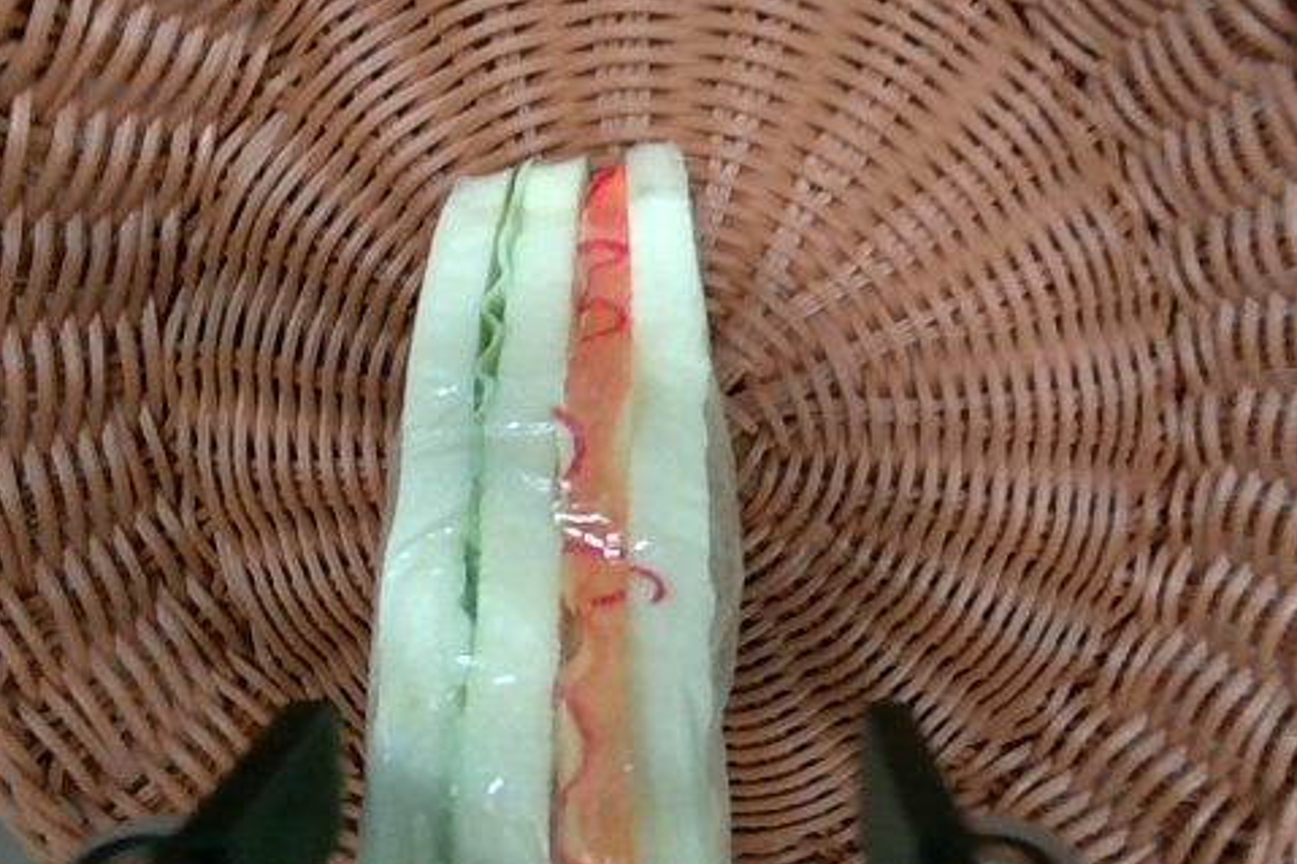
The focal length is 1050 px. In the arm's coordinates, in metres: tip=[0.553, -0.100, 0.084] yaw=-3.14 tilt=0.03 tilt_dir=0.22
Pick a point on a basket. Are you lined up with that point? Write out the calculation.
Basket: pixel (1087, 272)
Spot straight below the gripper: (606, 732)
Error right in the picture ≈ 0.093 m
Error up in the picture ≈ 0.067 m
Picture right, in the arm's axes = (cos(yaw), sin(yaw)) = (cos(-3.14), sin(-3.14)) = (-1.000, -0.002)
Picture up, in the arm's axes = (-sin(yaw), cos(yaw)) = (0.002, -1.000)
Move = error right · picture right + error up · picture up = 0.093 · (-1.000, -0.002) + 0.067 · (0.002, -1.000) = (-0.093, -0.067) m
Target = tip + move = (0.553, -0.100) + (-0.093, -0.067) = (0.460, -0.167) m
Distance to move = √((-0.093)² + (-0.067)²) = 0.115 m
Lined up (within 0.02 m)? 0.115 ≥ 0.02, so no
